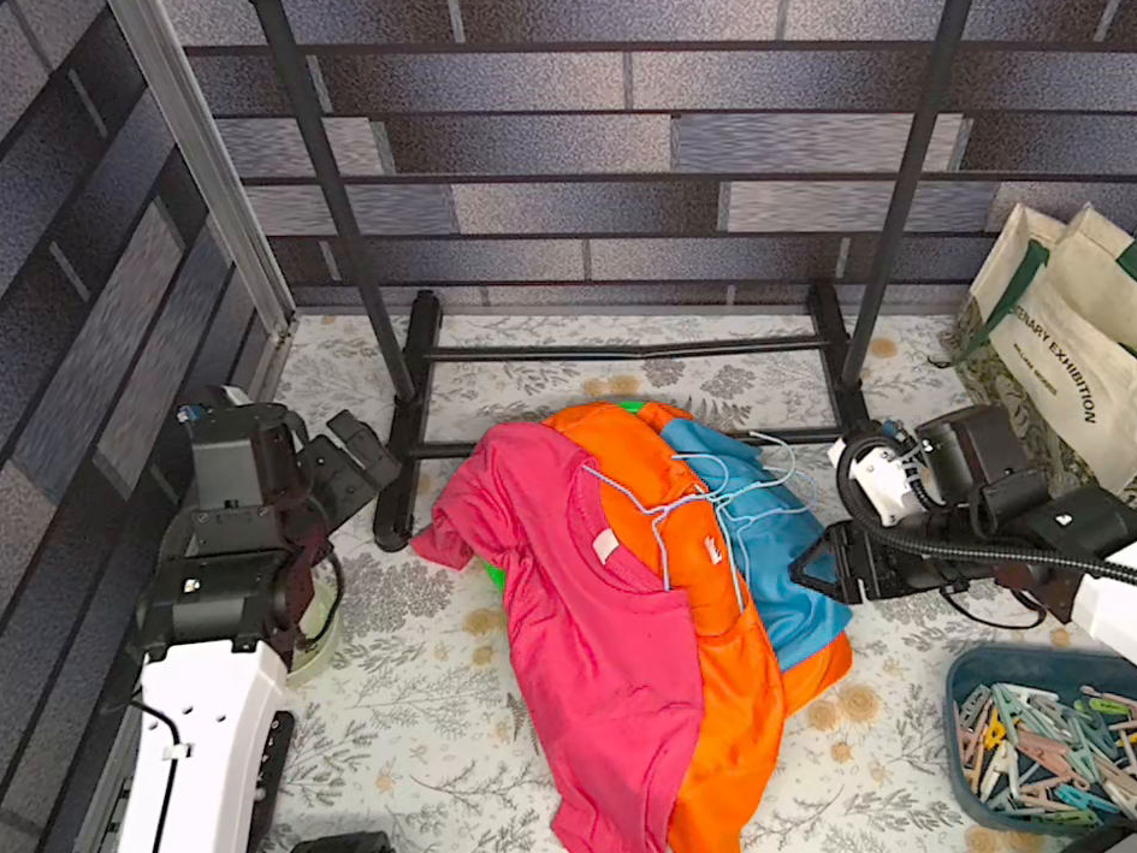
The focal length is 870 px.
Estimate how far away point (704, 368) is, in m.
1.174
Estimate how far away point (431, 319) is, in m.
1.188
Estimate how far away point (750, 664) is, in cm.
79.4
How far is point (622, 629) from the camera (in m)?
0.823
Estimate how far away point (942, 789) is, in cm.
83.2
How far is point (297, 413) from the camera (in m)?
1.128
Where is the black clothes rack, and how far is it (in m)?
(835, 351), 1.151 m
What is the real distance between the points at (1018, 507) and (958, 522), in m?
0.052
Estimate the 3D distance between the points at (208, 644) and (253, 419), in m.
0.146
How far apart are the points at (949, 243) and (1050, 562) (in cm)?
72.8
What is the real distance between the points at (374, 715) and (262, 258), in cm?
63.7
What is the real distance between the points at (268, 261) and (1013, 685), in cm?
105.4
